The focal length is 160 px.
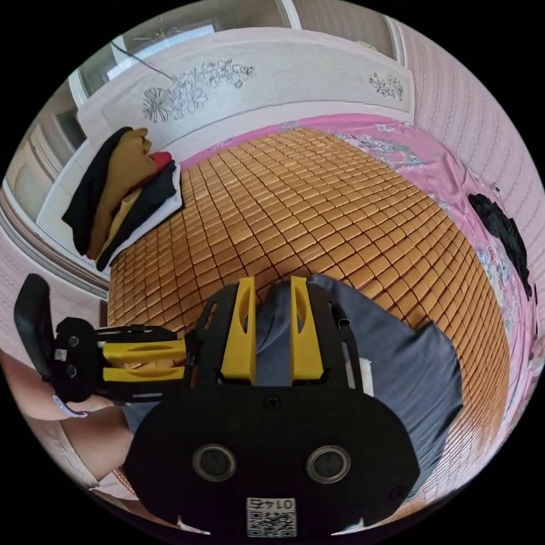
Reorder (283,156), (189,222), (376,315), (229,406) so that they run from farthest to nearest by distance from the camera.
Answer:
(283,156) > (189,222) > (376,315) > (229,406)

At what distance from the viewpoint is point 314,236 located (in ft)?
0.837

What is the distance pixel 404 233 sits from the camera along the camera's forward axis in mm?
236

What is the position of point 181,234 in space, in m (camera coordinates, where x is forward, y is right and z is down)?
(0.307, -0.199, -0.093)

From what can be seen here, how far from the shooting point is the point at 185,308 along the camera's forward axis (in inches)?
9.18

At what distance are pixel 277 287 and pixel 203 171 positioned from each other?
18.70 inches

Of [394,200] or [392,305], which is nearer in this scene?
[392,305]

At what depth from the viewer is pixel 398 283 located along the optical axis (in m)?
0.201

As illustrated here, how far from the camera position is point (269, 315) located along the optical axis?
0.646 ft

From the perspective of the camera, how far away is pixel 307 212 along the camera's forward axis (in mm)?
280

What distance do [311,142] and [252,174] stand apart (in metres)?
0.270

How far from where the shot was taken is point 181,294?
0.803 feet

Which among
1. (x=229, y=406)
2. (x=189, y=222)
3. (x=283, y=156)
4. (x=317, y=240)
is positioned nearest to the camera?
(x=229, y=406)

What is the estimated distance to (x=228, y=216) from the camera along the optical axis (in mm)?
306

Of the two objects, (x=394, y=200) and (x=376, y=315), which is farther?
(x=394, y=200)

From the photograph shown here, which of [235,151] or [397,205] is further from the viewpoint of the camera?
[235,151]

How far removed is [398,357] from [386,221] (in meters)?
0.241

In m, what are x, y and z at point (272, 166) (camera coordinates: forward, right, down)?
(0.367, 0.000, -0.297)

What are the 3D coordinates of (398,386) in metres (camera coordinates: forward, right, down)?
(0.140, 0.166, 0.144)

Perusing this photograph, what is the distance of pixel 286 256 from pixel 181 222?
26.4 centimetres

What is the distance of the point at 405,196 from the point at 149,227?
0.642m

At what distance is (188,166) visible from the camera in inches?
18.39

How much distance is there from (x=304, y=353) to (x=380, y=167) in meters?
0.527
